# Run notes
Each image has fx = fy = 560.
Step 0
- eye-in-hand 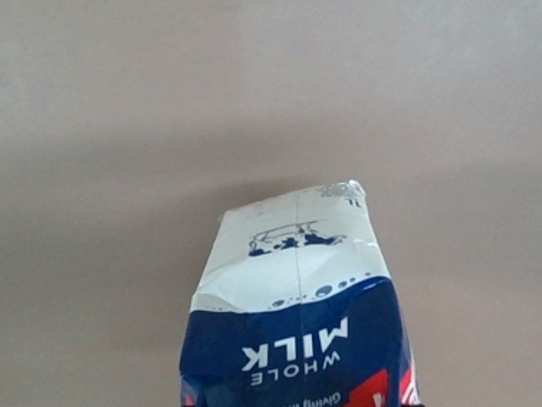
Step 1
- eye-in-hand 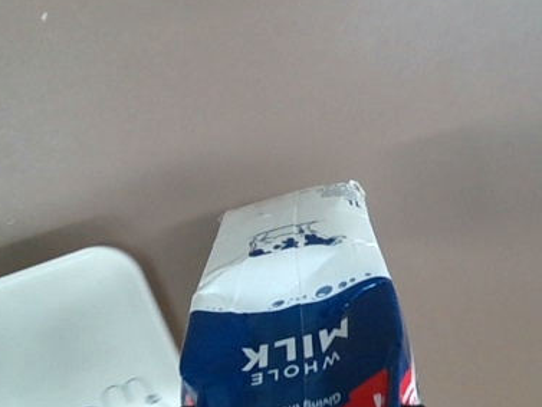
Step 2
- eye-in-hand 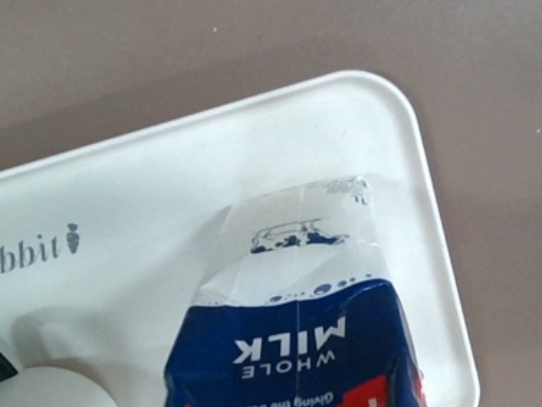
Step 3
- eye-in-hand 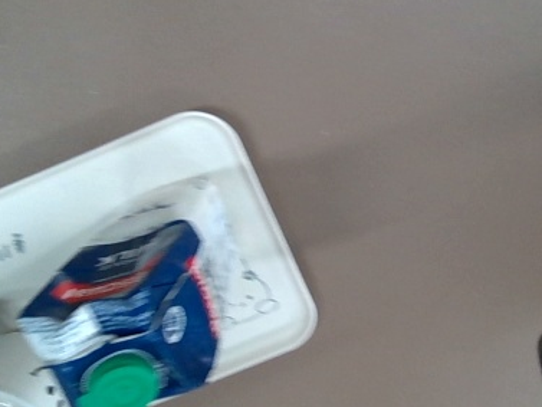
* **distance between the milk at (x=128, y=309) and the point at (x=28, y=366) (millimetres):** 216
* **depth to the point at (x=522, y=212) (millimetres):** 457
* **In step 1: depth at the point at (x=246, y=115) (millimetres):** 430
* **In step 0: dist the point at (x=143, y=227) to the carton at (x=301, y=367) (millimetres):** 314
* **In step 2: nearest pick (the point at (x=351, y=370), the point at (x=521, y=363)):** point at (x=351, y=370)
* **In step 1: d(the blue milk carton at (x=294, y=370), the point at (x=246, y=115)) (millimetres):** 310
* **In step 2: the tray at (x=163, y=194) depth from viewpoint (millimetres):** 301
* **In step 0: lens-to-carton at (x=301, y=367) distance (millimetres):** 152
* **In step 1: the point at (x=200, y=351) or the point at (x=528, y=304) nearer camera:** point at (x=200, y=351)
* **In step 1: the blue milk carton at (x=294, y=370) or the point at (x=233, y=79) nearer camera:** blue milk carton at (x=294, y=370)
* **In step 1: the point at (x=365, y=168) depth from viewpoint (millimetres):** 431
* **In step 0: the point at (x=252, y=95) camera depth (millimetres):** 414
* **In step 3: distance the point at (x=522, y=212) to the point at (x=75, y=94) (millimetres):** 369
